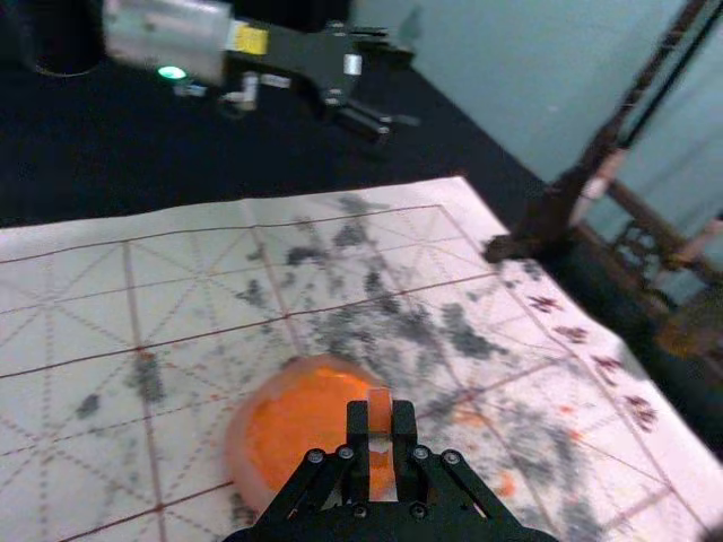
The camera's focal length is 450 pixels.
<question>From the camera, how far is the block at pixel <381, 416>? Round it. Say it as you would aloud.</question>
<answer>Fifteen centimetres</answer>
<question>The dish at pixel <295, 427> or pixel <146, 111>: which one is nearer the camera?</question>
<answer>The dish at pixel <295, 427></answer>
<question>Which one is deeper in the image, pixel <651, 220> or pixel <243, 500>?</question>
<answer>Pixel <651, 220></answer>
<question>Report the depth value at pixel <711, 82>. Round it. Say it as you would aloud.</question>
<answer>Thirty-seven centimetres</answer>
<question>For this photo, is pixel <290, 343> or pixel <395, 224> closer to the camera?</question>
<answer>Pixel <290, 343></answer>
<question>What distance is pixel <78, 182> from the camera at? Round it. Say it as you would aloud.</question>
<answer>Thirty-eight centimetres</answer>
